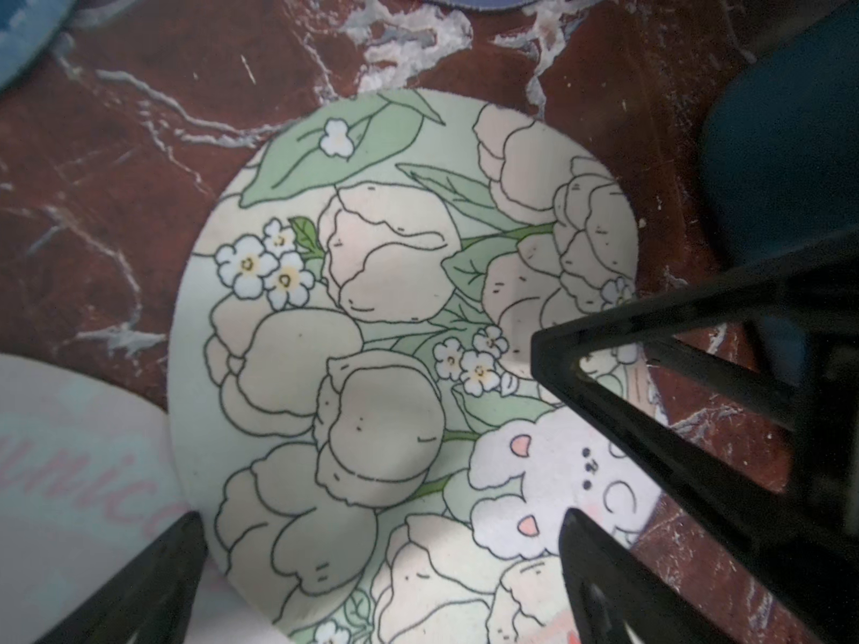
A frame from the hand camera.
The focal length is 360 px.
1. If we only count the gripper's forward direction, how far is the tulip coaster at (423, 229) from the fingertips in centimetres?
6.2 centimeters
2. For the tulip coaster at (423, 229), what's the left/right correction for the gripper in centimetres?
1.5 centimeters right
